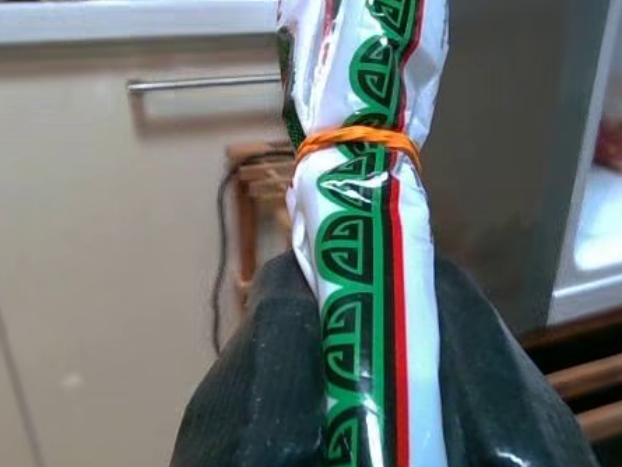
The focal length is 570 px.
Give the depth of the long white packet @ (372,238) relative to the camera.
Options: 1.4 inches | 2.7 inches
2.7 inches
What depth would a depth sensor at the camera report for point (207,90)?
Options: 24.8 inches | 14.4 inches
24.8 inches
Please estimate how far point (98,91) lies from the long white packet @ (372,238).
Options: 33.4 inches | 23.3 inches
23.3 inches
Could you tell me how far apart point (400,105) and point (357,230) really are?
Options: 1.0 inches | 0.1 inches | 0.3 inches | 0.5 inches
1.0 inches
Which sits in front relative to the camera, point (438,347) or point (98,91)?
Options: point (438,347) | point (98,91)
point (438,347)
